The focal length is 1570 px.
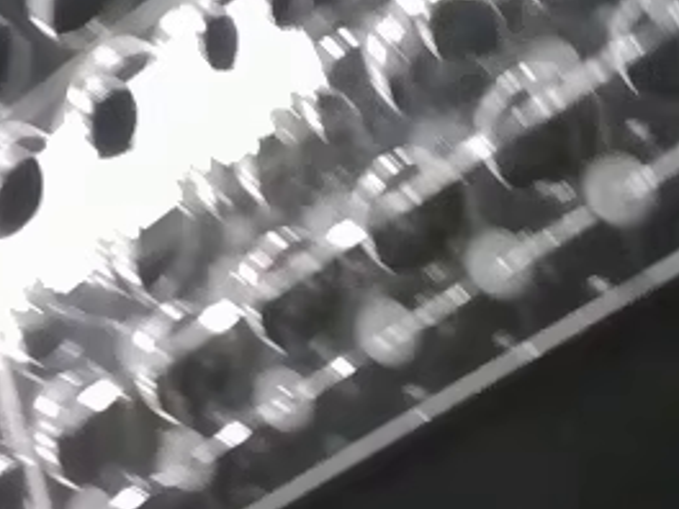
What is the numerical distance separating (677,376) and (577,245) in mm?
27

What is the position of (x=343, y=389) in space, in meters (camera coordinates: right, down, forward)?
(0.001, 0.024, 0.283)

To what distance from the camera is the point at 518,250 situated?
0.892 feet

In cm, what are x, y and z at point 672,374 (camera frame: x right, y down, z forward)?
(5.2, 1.9, 25.9)

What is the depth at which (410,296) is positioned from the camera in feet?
0.914

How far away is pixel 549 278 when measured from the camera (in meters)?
0.270

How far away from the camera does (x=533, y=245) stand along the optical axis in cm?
27.1

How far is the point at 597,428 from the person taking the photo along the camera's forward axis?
0.862ft

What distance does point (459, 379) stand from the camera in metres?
0.275

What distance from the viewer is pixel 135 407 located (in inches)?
11.92

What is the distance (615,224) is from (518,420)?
0.119 ft

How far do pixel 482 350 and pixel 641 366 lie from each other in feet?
0.088

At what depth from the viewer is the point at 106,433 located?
30.5 cm

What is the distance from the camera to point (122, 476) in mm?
302

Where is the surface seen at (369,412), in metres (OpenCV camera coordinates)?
(0.005, 0.028, 0.280)

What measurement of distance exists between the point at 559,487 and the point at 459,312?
33 mm
